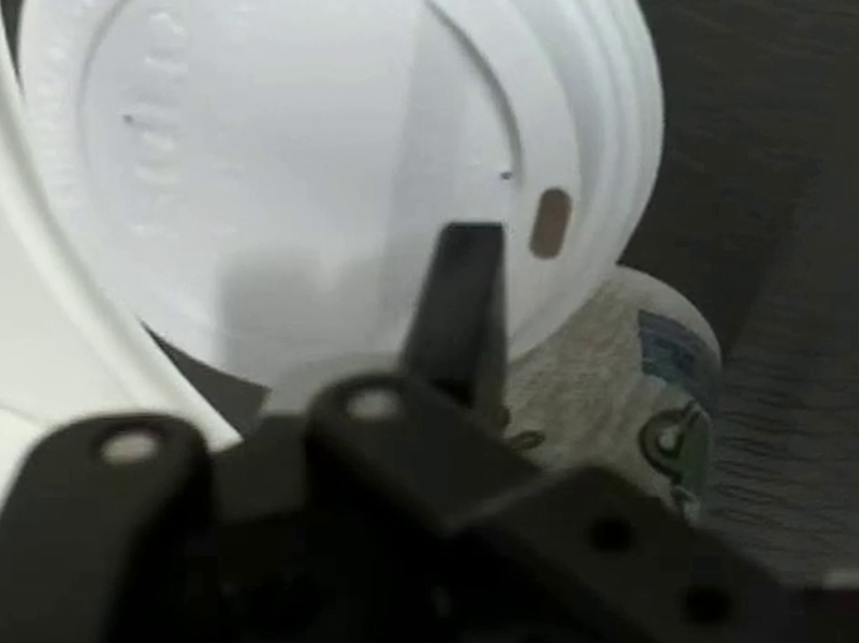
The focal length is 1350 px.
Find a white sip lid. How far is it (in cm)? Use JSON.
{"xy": [343, 61], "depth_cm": 17.2}
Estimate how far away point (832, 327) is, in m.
0.34
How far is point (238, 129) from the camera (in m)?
0.18
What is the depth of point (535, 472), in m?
0.10
